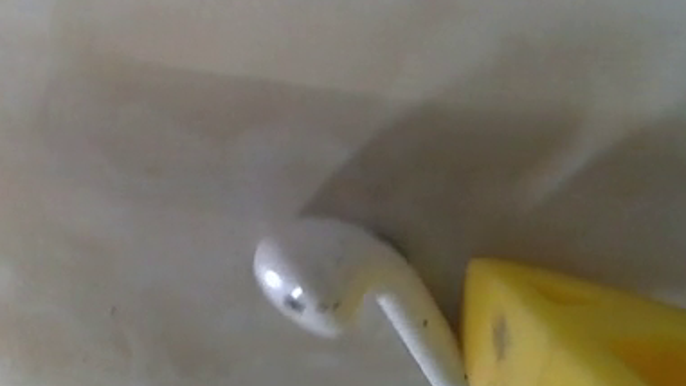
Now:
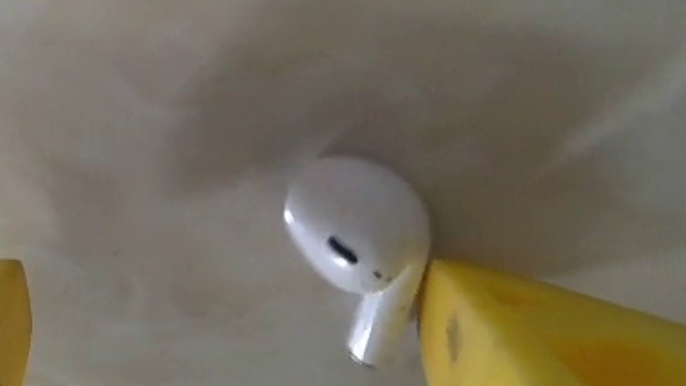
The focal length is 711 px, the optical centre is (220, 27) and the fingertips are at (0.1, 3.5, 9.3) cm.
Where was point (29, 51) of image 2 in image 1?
[30, 132]
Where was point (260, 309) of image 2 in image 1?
[243, 366]
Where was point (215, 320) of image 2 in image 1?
[205, 378]
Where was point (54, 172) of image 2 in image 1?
[58, 237]
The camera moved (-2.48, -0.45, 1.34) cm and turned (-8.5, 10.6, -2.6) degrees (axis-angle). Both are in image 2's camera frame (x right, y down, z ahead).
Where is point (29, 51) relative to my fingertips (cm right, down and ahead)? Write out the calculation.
In image 1: (30, 132)
Lens distortion: small
Without the rotation = (30, 132) rotated by (8.5, -10.6, 2.6) degrees = (-120, 17)
Parallax in x = -120 - 29 = -149 px
Pixels from centre = -120 - 220 = -340 px
Depth = (focal length × move right - pixels from centre × move ahead) / parallax = (711 × (-2.48) - (-340) × 1.34) / (-149) = (-1763.28 - (-455.6)) / (-149) = -1307.68 / (-149) = 8.8 cm
Right of the camera = (x - centre x) × depth / focal length = (29 - 220) × 8.8 / 711 = -2.4 cm
Down from the camera = (y - centre y) × depth / focal length = (51 - 27) × 8.8 / 711 = 0.3 cm
From the fingertips = (right, down, depth) - fingertips = (-2.4, 0.3, 8.8) - (0.1, 3.5, 9.3) = (-2.5, -3.2, -0.5) cm
Between the fingers? no
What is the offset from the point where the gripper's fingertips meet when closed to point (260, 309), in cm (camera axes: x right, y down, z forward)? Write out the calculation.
In image 1: (243, 366)
Lens distortion: small
Without the rotation = (243, 366) rotated by (8.5, -10.6, 2.6) degrees = (100, 245)
Parallax in x = 100 - 260 = -160 px
Pixels from centre = 100 - 220 = -120 px
Depth = (focal length × move right - pixels from centre × move ahead) / parallax = (711 × (-2.48) - (-120) × 1.34) / (-160) = (-1763.28 - (-160.8)) / (-160) = -1602.48 / (-160) = 10.0 cm
Right of the camera = (x - centre x) × depth / focal length = (260 - 220) × 10.0 / 711 = 0.6 cm
Down from the camera = (y - centre y) × depth / focal length = (309 - 27) × 10.0 / 711 = 4.0 cm
From the fingertips = (right, down, depth) - fingertips = (0.6, 4.0, 10.0) - (0.1, 3.5, 9.3) = (0.5, 0.5, 0.7) cm
Between the fingers? yes
